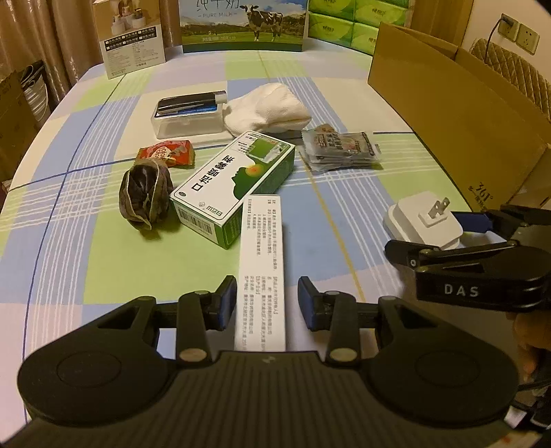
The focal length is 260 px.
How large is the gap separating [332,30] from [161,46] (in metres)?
0.426

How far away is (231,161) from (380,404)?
0.669 feet

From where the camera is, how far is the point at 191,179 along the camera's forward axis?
201 millimetres

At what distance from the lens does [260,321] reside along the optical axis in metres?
0.127

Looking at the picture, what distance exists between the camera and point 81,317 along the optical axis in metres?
0.151

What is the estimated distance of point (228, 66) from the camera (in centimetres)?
41.3

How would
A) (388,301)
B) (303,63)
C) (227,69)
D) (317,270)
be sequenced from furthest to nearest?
(303,63)
(227,69)
(317,270)
(388,301)

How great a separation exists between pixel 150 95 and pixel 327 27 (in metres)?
0.491

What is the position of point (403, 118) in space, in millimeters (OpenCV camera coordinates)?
(205, -154, 332)

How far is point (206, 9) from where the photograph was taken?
0.390 metres

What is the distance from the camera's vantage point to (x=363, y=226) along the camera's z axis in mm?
215

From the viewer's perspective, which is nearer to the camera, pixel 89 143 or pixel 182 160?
pixel 182 160

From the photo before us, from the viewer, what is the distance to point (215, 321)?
0.321ft

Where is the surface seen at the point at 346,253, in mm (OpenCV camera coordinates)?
(62, 27, 199)

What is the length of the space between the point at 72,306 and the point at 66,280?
0.090 feet

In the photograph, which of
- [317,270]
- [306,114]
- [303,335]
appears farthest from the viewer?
[306,114]

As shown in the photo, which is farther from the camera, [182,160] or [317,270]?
[182,160]

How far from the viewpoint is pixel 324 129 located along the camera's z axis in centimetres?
27.9

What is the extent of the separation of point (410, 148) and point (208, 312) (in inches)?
12.42

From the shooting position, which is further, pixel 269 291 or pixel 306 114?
pixel 306 114

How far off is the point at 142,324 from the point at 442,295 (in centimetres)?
14.2

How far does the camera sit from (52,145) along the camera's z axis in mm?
277

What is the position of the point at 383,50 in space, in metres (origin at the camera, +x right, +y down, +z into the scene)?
(0.187, -0.277, 0.326)
